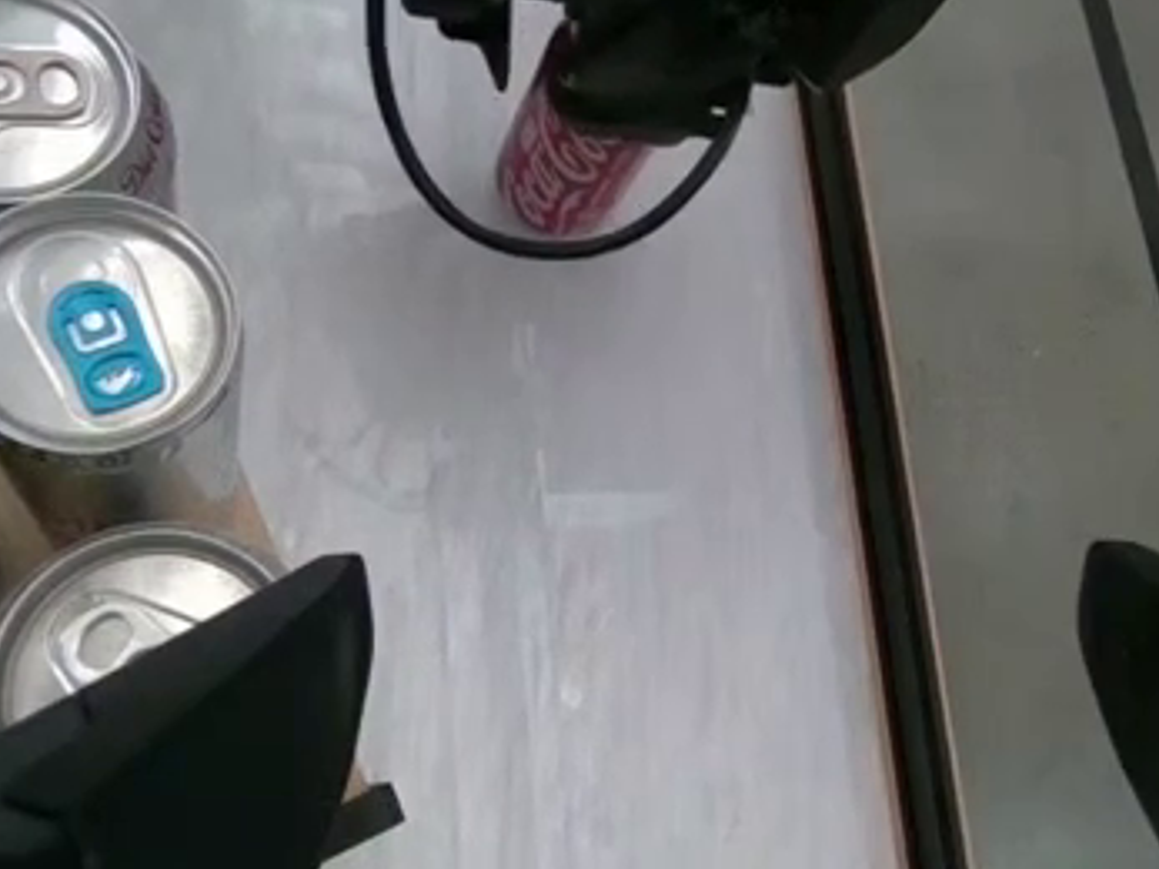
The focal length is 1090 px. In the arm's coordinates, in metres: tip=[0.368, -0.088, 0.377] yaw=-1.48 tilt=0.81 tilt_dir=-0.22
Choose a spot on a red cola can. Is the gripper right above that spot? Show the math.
Red cola can: at (566, 168)
Spot straight below the gripper: (345, 818)
Error right in the image: about 0.054 m
Error up in the image: about 0.254 m
Image right, in the arm's axes = (cos(yaw), sin(yaw)) = (cos(-1.48), sin(-1.48)) = (0.091, -0.996)
Image up, in the arm's axes = (-sin(yaw), cos(yaw)) = (0.996, 0.091)
Move = error right * image right + error up * image up = 0.054 * (0.091, -0.996) + 0.254 * (0.996, 0.091) = (0.258, -0.031) m
New position = tip + move = (0.368, -0.088) + (0.258, -0.031) = (0.626, -0.119) m
Length of the move = sqrt(0.258^2 + (-0.031)^2) = 0.260 m
Lined up (within 0.02 m)? 0.260 >= 0.02, so no
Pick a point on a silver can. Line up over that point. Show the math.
Silver can: at (85, 312)
Spot straight below the gripper: (345, 818)
Error right in the image: about -0.081 m
Error up in the image: about 0.071 m
Image right, in the arm's axes = (cos(yaw), sin(yaw)) = (cos(-1.48), sin(-1.48)) = (0.091, -0.996)
Image up, in the arm's axes = (-sin(yaw), cos(yaw)) = (0.996, 0.091)
Move = error right * image right + error up * image up = -0.081 * (0.091, -0.996) + 0.071 * (0.996, 0.091) = (0.063, 0.087) m
New position = tip + move = (0.368, -0.088) + (0.063, 0.087) = (0.431, -0.001) m
Length of the move = sqrt(0.063^2 + 0.087^2) = 0.107 m
Lined up to begin with (within 0.02 m)? 0.107 >= 0.02, so no
